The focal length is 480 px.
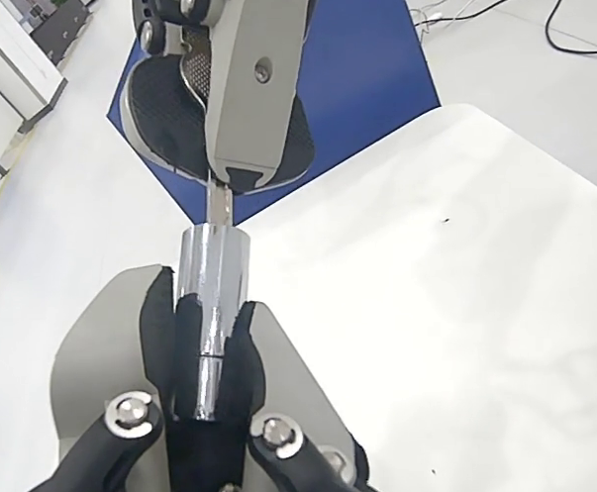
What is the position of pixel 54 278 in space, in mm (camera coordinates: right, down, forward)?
(-1311, 161, 2395)

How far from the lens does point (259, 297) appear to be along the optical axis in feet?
1.86

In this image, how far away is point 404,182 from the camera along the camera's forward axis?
596 mm

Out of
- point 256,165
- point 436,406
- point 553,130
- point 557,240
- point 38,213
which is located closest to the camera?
point 256,165

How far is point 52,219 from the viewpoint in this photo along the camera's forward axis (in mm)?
3094

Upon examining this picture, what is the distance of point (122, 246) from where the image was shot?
224.4 cm

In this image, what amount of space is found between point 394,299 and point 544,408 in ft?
0.54

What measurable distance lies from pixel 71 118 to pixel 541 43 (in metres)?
4.67

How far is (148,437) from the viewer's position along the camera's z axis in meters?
0.08

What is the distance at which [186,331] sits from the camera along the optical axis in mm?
109

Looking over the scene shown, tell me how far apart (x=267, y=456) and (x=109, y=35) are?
729.1 centimetres

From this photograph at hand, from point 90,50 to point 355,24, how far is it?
7031 millimetres

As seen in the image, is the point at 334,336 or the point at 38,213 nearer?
the point at 334,336

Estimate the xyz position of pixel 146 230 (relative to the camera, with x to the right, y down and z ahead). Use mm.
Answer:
(-732, -83, 2247)

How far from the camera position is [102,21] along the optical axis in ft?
22.15

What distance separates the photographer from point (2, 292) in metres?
2.67

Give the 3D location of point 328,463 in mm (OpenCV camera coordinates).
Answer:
(6, 39, 84)

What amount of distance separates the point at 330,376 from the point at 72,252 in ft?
7.94

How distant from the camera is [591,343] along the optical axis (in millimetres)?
362

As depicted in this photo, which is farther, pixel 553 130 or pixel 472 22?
pixel 472 22

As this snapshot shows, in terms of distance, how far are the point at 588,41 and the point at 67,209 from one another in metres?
2.82

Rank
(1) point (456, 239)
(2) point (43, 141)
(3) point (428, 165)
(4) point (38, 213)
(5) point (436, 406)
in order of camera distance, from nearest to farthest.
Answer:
(5) point (436, 406) < (1) point (456, 239) < (3) point (428, 165) < (4) point (38, 213) < (2) point (43, 141)
